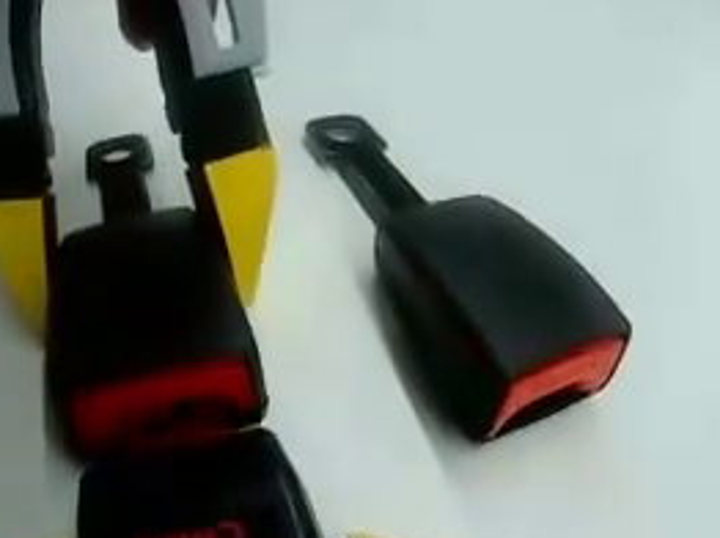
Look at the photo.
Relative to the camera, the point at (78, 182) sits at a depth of 21.6 centimetres.
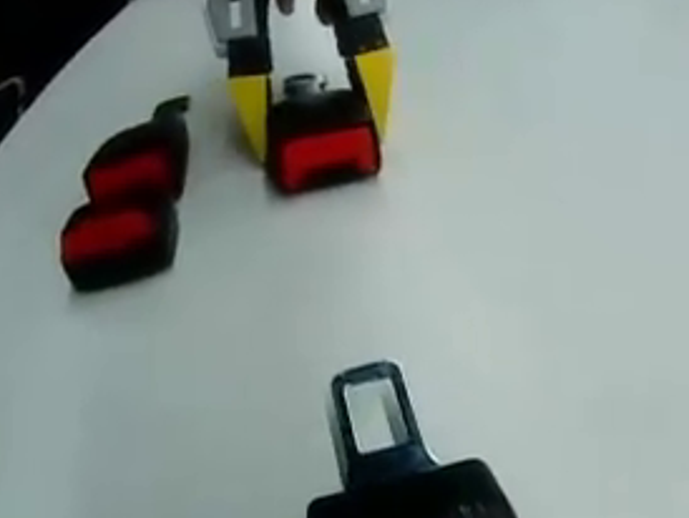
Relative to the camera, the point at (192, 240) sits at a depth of 24.3 centimetres.
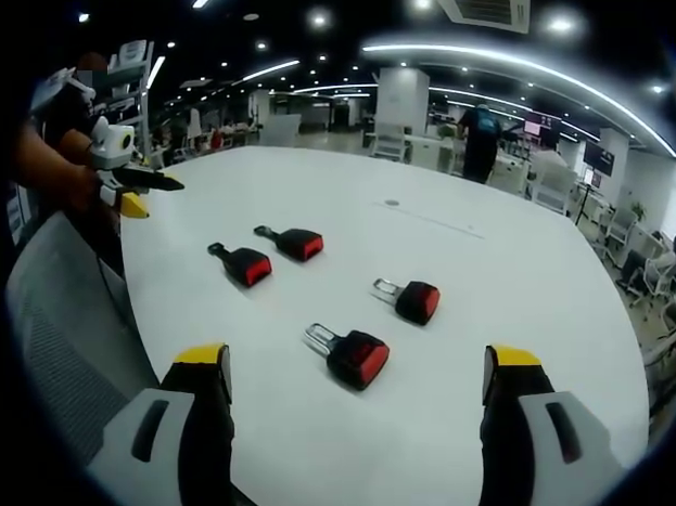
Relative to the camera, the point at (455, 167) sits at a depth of 262.4 centimetres.
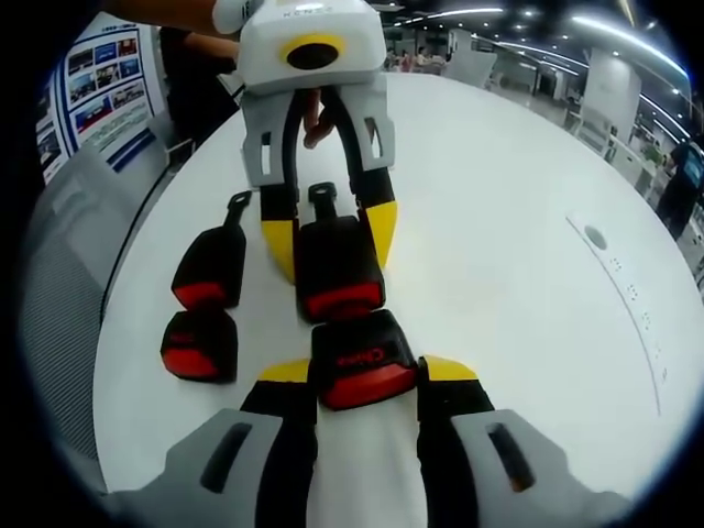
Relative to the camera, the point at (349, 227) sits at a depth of 15.9 centimetres.
